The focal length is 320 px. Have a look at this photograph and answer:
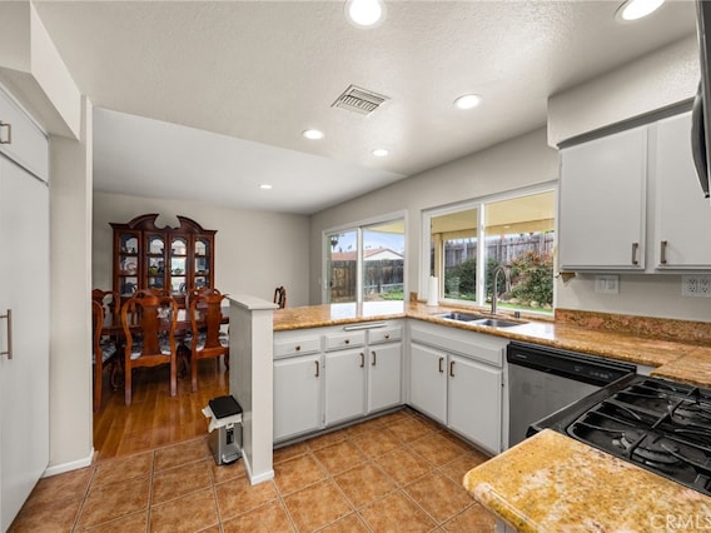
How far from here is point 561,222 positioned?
201 cm

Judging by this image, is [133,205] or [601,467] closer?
[601,467]

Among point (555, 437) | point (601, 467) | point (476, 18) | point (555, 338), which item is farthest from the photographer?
point (555, 338)

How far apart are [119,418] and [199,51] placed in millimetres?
2824

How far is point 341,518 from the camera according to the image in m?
1.63

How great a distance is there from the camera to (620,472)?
581mm

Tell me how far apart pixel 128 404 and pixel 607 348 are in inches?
145

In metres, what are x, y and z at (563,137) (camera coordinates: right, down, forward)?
(1.30, -0.81, 1.97)

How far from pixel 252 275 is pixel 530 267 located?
4738 millimetres

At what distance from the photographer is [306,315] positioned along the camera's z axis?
254 centimetres

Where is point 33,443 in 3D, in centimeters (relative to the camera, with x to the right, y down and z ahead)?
(-172, 95, 177)

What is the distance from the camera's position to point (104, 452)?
223cm

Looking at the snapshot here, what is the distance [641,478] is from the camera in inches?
22.1

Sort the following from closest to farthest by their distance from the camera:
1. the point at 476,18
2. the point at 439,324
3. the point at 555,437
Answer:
1. the point at 555,437
2. the point at 476,18
3. the point at 439,324

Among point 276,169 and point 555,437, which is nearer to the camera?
point 555,437

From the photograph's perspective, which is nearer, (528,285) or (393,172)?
(528,285)

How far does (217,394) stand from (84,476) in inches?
49.6

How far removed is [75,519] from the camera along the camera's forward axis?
64.8 inches

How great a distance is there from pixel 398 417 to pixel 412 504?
3.21 feet

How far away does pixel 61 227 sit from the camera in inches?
79.2

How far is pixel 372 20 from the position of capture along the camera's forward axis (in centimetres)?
142

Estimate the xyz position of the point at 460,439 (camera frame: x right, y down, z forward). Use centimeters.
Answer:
(77, 127, 234)

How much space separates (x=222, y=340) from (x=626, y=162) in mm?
3981
